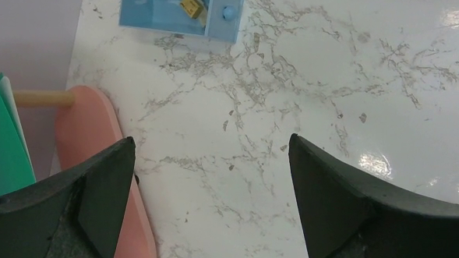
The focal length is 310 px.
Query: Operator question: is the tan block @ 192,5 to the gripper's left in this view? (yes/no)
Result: Yes
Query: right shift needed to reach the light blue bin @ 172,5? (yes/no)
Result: No
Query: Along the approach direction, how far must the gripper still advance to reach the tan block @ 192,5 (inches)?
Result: 12.2in
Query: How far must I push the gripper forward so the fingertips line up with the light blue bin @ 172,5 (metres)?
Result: 0.355m
